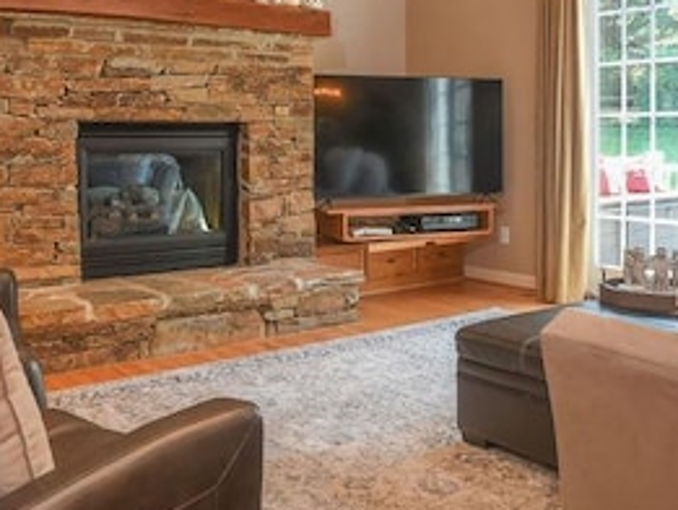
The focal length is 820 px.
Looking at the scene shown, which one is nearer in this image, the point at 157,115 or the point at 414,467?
the point at 414,467

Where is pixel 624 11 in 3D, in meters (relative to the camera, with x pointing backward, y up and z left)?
(-4.90, 1.51, -1.77)

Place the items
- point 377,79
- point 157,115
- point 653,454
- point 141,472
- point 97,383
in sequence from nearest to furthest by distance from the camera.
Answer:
1. point 141,472
2. point 653,454
3. point 97,383
4. point 157,115
5. point 377,79

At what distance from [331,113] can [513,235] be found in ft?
5.14

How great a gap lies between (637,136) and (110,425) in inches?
136

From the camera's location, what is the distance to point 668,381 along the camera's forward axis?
1569 mm

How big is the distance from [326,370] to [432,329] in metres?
0.97

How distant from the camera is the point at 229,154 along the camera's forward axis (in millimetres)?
4856

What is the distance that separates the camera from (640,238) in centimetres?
504

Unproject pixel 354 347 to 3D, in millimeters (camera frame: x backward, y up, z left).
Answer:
(-4249, -447, -79)

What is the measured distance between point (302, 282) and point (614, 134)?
2178 millimetres

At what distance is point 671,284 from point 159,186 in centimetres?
280

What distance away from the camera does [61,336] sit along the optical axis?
3927 millimetres

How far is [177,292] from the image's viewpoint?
14.0ft

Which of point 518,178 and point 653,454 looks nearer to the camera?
point 653,454

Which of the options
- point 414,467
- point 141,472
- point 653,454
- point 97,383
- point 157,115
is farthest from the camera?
point 157,115

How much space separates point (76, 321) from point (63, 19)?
1.53 metres

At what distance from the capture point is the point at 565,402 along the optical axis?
1.79m

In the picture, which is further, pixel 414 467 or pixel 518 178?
pixel 518 178

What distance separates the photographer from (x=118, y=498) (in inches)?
52.5

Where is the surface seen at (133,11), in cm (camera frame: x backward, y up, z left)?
(-420, 129, 108)

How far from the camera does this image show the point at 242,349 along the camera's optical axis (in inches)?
169

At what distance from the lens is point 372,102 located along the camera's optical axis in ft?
17.6
